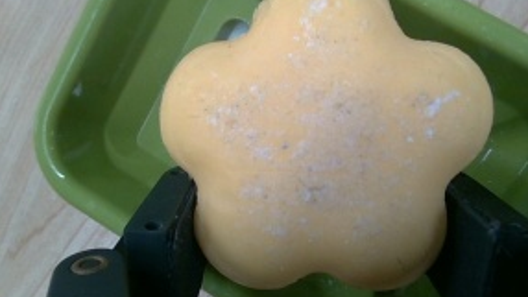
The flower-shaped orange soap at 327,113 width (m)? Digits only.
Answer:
0.053
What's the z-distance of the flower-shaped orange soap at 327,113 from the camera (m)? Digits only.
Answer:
0.060
